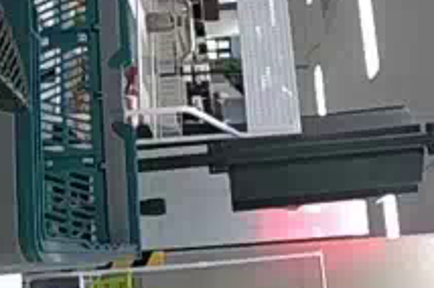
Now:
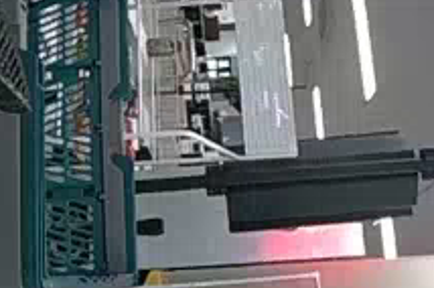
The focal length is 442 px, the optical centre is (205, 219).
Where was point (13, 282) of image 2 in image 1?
[9, 242]
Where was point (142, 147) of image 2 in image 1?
[143, 123]
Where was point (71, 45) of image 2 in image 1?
[68, 8]
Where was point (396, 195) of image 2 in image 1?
[402, 170]
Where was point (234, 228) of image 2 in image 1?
[237, 206]
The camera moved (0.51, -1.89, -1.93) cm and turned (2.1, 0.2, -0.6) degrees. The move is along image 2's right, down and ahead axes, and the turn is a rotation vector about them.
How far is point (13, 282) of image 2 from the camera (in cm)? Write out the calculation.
Match in image 1: (9, 242)
Lens distortion: small
With the camera's turn undone = (9, 242) rotated by (-2.1, -0.2, 0.6) degrees = (6, 256)
Parallax in y = 256 - 282 = -26 px
Pixels from centre = 256 - 219 = 37 px
Depth = (focal length * move down - pixels from centre * move ahead) / parallax = (442 * (-1.89) - 37 * (-1.93)) / (-26) = (-835.38 - (-71.41)) / (-26) = -763.97 / (-26) = 29.4 cm
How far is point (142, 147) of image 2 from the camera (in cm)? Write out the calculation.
Match in image 1: (143, 123)
Lens distortion: small
With the camera's turn undone = (143, 123) rotated by (-2.1, -0.2, 0.6) degrees = (143, 139)
Parallax in y = 139 - 147 = -8 px, too small to triangulate
Depth by eye ~ 171.2 cm
